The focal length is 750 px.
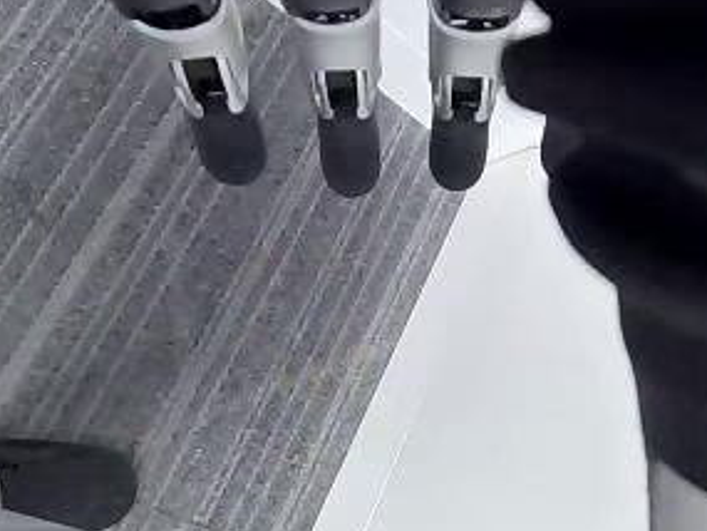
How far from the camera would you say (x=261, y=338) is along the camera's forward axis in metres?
0.609

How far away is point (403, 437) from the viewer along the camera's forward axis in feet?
2.006

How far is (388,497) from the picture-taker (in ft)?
2.012

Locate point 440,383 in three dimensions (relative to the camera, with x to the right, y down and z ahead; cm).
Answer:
(7.6, 9.8, 64.4)

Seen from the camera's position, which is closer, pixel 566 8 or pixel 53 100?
pixel 566 8

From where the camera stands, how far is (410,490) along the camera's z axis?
0.602 meters

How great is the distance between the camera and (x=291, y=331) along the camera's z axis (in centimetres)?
61.6

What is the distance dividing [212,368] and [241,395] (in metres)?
0.031

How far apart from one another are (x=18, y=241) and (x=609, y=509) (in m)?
0.423

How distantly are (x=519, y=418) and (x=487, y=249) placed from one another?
18.8 cm

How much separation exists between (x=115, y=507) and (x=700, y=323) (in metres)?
0.570

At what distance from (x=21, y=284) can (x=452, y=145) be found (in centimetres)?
45.3

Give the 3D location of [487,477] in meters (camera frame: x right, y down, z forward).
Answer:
(0.098, 0.151, 0.539)

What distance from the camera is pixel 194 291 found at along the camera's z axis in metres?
0.594

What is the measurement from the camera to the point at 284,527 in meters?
0.607

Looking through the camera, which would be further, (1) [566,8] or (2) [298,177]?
(2) [298,177]

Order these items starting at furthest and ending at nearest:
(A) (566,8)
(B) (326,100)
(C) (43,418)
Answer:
(C) (43,418), (B) (326,100), (A) (566,8)

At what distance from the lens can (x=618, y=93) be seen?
57 millimetres

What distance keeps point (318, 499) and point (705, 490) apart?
1.898 feet

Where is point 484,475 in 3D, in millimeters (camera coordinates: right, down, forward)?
(97, 150, 544)

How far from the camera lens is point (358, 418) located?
0.630 m

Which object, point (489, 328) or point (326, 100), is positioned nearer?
point (326, 100)

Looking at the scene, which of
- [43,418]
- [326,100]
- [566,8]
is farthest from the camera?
[43,418]
